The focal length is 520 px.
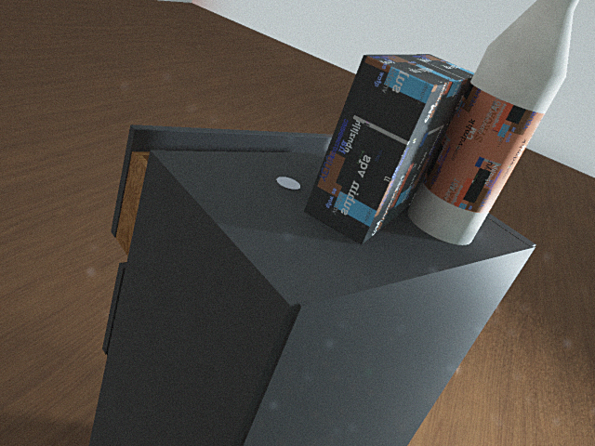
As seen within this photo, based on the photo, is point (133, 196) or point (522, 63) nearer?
point (522, 63)

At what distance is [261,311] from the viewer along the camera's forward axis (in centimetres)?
38.4

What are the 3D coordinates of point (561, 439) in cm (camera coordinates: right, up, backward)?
(70.6, -58.1, -138.4)

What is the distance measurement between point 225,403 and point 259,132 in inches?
14.85

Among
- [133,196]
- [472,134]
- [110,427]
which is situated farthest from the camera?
[110,427]

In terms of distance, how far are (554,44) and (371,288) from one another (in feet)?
0.88

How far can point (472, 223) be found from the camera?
20.86 inches

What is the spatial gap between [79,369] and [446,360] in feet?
2.59

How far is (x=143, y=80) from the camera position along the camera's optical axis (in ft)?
9.13

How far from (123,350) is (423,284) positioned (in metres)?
0.34

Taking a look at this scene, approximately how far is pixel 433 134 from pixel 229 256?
234mm

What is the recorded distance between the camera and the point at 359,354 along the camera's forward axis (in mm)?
471

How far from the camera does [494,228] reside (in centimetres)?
61.7

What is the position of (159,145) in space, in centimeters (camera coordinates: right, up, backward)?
(-16.0, 9.0, -60.4)

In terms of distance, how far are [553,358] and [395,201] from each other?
4.961 ft

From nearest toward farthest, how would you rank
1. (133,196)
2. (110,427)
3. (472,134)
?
(472,134)
(133,196)
(110,427)

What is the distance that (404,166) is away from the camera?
0.46 metres

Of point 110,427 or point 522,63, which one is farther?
point 110,427

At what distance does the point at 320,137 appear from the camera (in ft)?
2.50

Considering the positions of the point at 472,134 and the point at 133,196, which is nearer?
the point at 472,134

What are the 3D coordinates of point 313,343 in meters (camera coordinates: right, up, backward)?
(0.013, -0.094, -0.405)

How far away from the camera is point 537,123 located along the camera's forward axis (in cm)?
48.7

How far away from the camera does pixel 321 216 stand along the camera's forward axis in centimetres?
48.2
